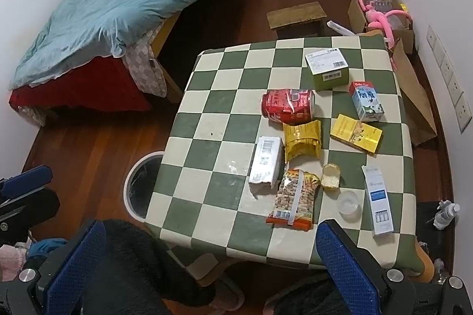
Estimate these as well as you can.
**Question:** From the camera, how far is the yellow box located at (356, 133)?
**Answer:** 44.1 cm

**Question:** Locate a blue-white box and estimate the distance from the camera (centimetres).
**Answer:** (379, 200), 35.2 cm

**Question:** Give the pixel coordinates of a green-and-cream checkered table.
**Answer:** (213, 124)

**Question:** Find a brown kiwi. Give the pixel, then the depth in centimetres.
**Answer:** no brown kiwi visible

